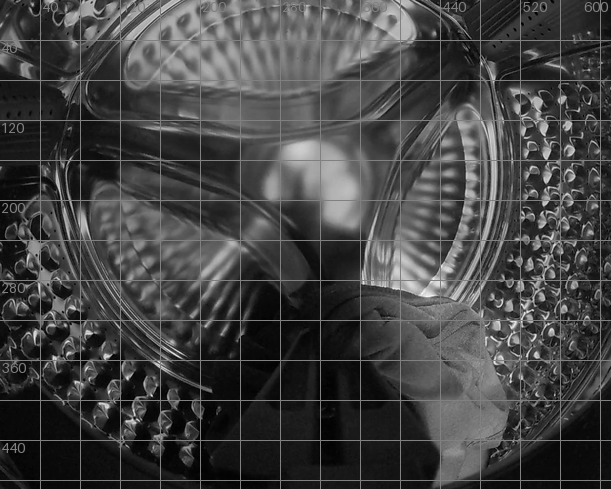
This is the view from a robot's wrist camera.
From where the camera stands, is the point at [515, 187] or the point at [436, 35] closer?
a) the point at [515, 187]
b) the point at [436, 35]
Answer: b
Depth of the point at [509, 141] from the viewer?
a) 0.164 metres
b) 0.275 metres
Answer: a
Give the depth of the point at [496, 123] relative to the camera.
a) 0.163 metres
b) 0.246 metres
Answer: a
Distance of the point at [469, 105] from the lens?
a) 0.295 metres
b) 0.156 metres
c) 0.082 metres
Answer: b
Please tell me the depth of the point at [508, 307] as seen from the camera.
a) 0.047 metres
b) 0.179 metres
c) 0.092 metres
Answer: b
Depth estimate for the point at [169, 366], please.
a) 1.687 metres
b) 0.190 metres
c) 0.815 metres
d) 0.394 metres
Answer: b
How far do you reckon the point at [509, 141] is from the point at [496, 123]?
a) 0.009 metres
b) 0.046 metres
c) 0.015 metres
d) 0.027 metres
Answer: d
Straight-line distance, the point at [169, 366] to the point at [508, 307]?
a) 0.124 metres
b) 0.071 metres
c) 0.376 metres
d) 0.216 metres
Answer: c
